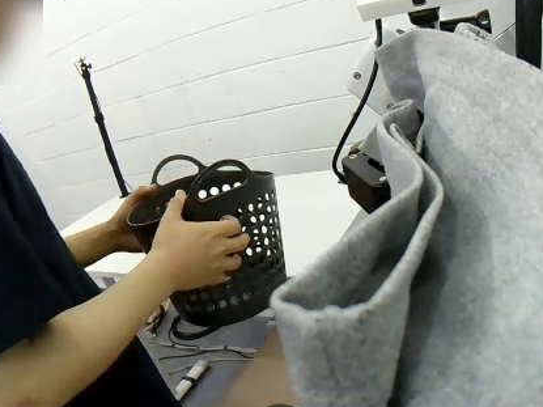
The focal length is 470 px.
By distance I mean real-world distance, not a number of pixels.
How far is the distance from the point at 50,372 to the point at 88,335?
6.2 cm

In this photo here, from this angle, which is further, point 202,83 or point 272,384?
point 202,83

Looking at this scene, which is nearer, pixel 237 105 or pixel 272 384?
pixel 272 384

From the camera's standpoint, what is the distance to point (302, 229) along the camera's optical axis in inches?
42.42

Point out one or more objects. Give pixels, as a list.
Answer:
- black mesh basket (261, 261)

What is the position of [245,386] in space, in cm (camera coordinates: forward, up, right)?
(62.4, -25.3, -4.0)

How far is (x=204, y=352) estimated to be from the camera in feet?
7.027

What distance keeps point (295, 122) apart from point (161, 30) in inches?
29.29

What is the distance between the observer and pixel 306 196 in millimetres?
1256

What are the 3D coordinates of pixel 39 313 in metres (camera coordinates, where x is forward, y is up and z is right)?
(0.466, -0.117, -0.255)

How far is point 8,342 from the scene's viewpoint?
0.423 meters

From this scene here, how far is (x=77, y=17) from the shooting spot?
215.0 cm

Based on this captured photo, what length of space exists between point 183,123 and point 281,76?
0.546 metres

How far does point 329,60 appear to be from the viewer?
172.3 cm

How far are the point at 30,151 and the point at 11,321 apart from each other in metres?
2.631

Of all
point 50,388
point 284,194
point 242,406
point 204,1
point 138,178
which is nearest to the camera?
point 50,388

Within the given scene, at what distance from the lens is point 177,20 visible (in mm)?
1921

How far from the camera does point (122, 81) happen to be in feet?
7.179
